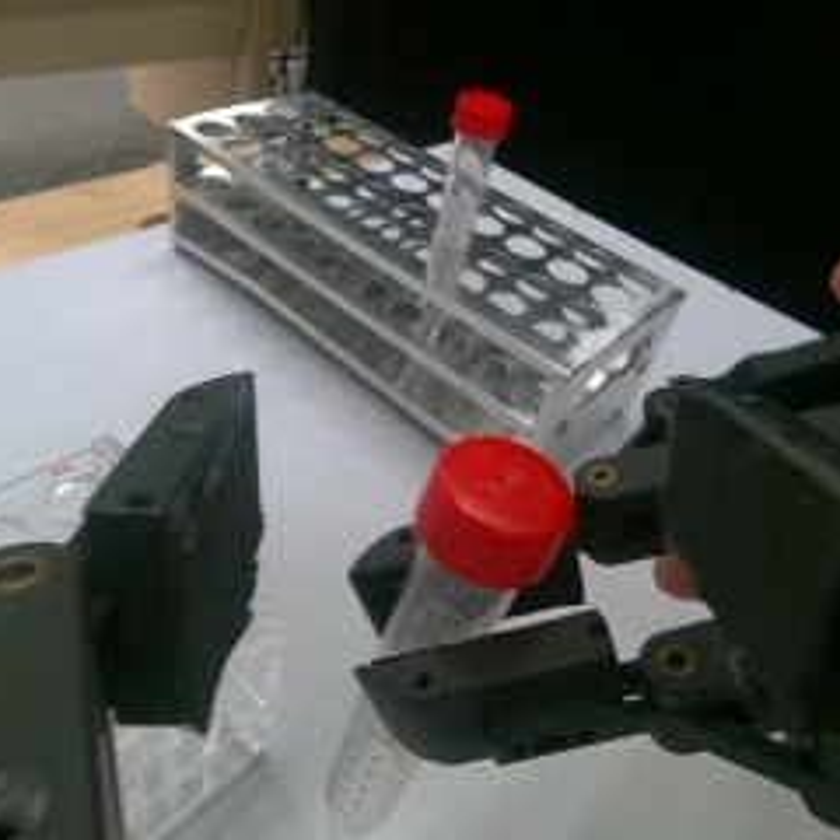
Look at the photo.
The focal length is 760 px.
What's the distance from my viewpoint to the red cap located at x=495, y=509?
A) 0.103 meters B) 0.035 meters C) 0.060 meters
A) 0.103 meters
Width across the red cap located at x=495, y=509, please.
0.019 meters
